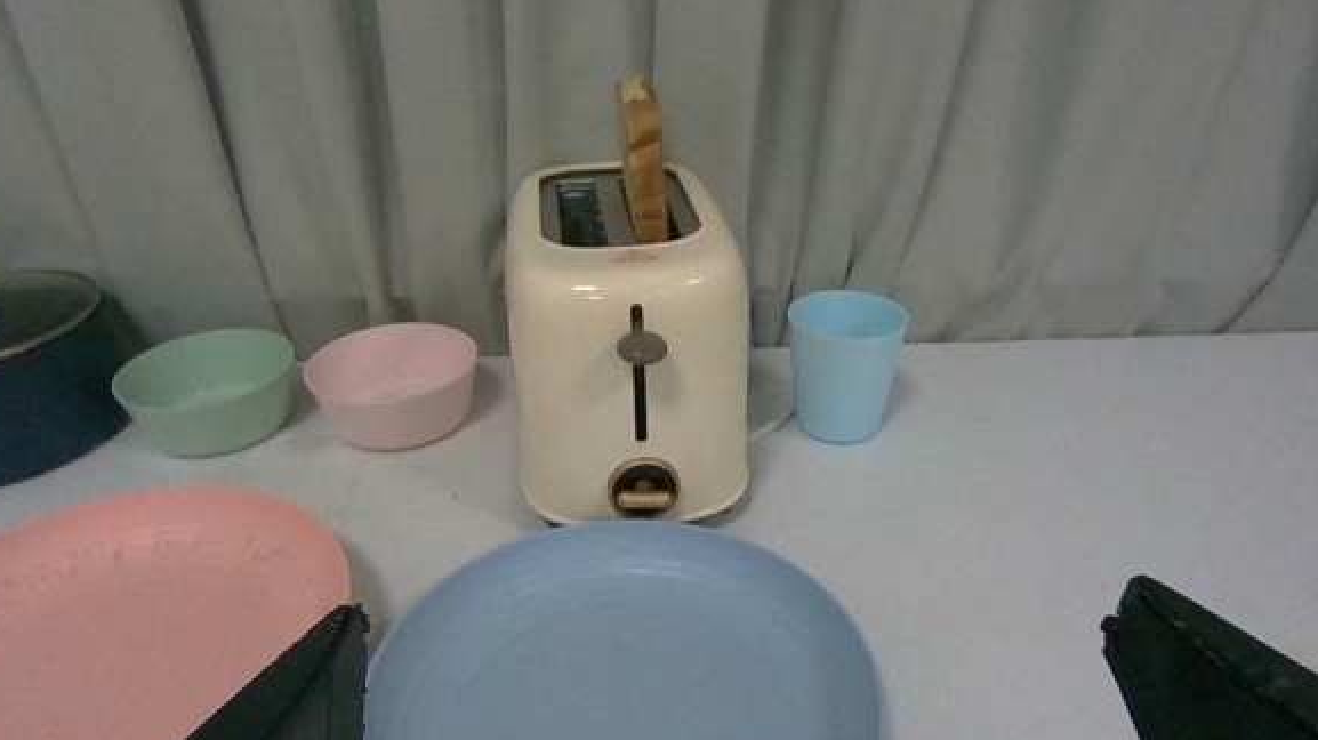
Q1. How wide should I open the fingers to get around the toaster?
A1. Width-wise, the toaster comes in at 12.6 centimeters.

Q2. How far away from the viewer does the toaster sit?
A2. The z-distance from the camera to the toaster is 45.6 centimeters.

